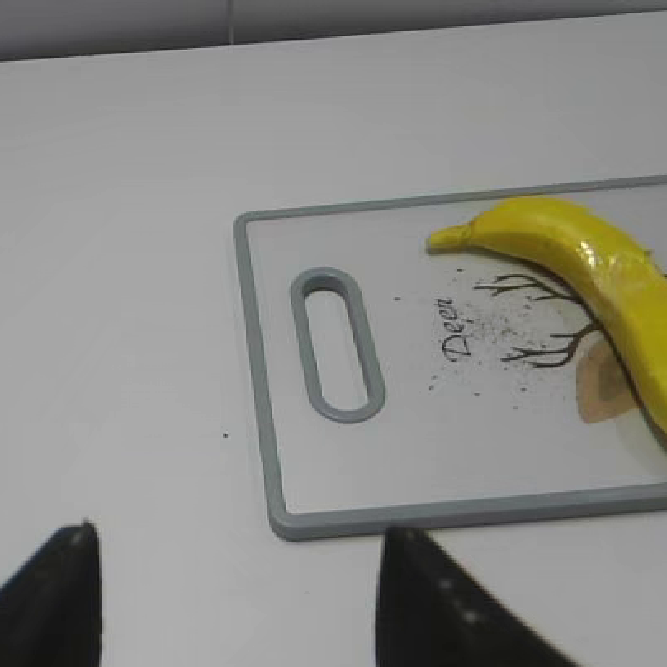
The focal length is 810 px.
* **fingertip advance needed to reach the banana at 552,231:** 14 in.
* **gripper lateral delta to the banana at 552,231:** 7 in to the right.
